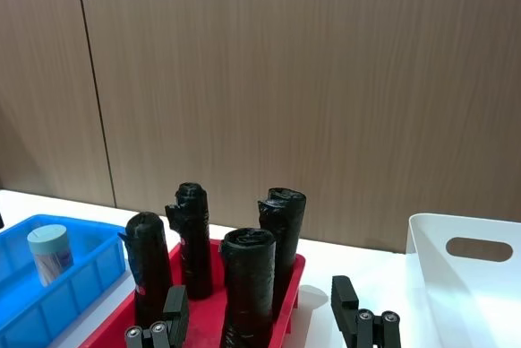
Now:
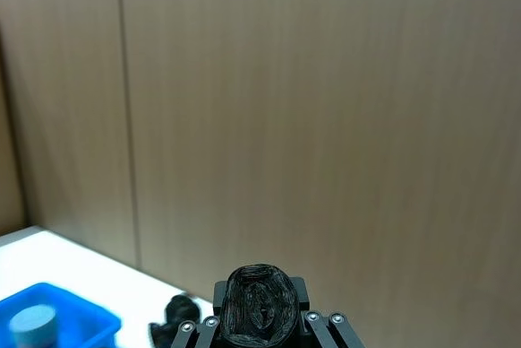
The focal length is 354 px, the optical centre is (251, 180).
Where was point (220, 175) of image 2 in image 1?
[190, 103]
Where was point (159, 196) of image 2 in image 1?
[131, 133]
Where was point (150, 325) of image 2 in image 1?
[165, 208]
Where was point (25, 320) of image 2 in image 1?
[40, 235]
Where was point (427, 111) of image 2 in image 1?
[355, 27]
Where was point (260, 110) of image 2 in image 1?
[222, 40]
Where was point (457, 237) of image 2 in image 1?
[383, 122]
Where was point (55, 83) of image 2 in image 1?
[2, 34]
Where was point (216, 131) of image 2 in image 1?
[182, 63]
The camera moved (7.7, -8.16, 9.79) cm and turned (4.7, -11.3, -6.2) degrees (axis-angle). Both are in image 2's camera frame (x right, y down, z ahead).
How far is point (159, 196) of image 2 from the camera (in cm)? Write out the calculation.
Same point in image 1: (131, 133)
Lens distortion: small
Without the rotation = (131, 133) rotated by (-4.7, 11.3, 6.2) degrees = (209, 155)
Parallax in x = 209 - 159 = 50 px
Pixels from centre = 209 - 251 = -42 px
Depth = (focal length × move right - pixels from centre × move ahead) / parallax = (354 × 7.7 - (-42) × 9.79) / 50 = (2725.8 - (-411.18)) / 50 = 3136.98 / 50 = 62.7 cm
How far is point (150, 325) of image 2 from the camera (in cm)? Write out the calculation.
Same point in image 1: (165, 208)
Lens distortion: small
Without the rotation = (165, 208) rotated by (-4.7, 11.3, 6.2) degrees = (232, 231)
Parallax in y = 231 - 325 = -94 px
Pixels from centre = 231 - 180 = 51 px
Depth = (focal length × move down - pixels from centre × move ahead) / parallax = (354 × (-8.16) - 51 × 9.79) / (-94) = (-2888.64 - 499.29) / (-94) = -3387.93 / (-94) = 36.0 cm
